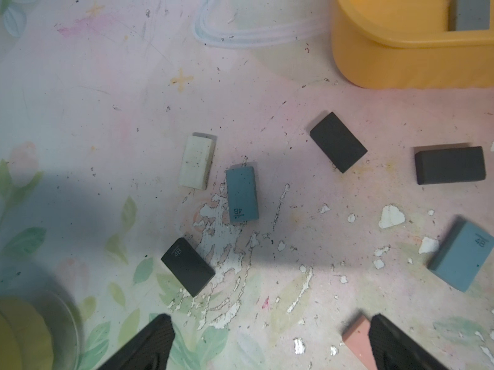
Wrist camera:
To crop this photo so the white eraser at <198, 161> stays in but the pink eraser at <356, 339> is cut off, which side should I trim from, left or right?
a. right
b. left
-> a.
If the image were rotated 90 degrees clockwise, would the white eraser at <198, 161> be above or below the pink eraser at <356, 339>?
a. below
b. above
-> b.
